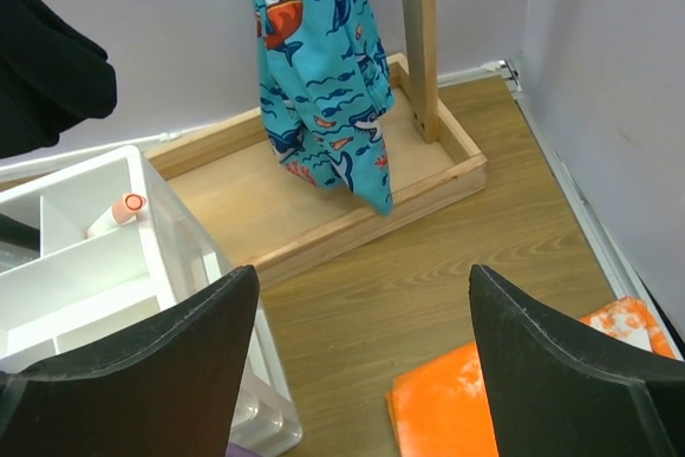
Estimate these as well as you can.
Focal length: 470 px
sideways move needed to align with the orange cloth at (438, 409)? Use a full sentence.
Relative to the jaws, the side-to-side position of the orange cloth at (438, 409) is 59 mm to the right.

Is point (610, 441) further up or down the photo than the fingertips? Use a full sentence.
In the photo, point (610, 441) appears further down.

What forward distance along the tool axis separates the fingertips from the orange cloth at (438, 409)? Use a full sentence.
Along where the gripper points, the separation between its tips and the orange cloth at (438, 409) is 54 mm.

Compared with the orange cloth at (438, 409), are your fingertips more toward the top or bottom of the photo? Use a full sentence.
The fingertips are closer to the top edge than the orange cloth at (438, 409).

